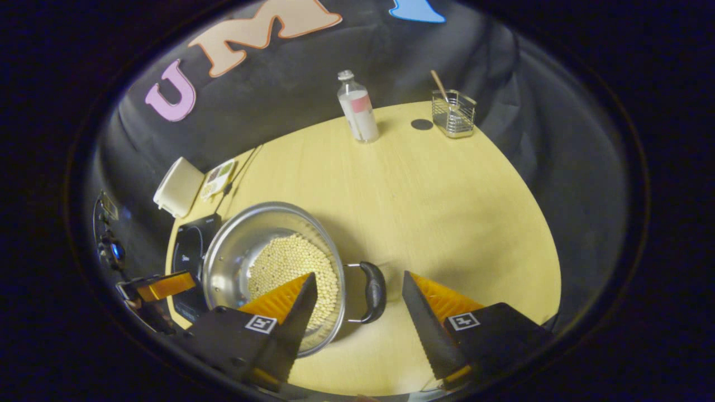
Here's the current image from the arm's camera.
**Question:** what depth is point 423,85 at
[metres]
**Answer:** 0.381m

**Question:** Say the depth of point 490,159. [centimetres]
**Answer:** 28.5cm

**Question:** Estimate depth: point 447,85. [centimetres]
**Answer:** 36.2cm

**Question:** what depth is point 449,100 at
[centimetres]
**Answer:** 29.6cm

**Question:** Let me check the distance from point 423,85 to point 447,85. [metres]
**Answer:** 0.074m

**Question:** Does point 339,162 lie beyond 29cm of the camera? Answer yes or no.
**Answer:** Yes

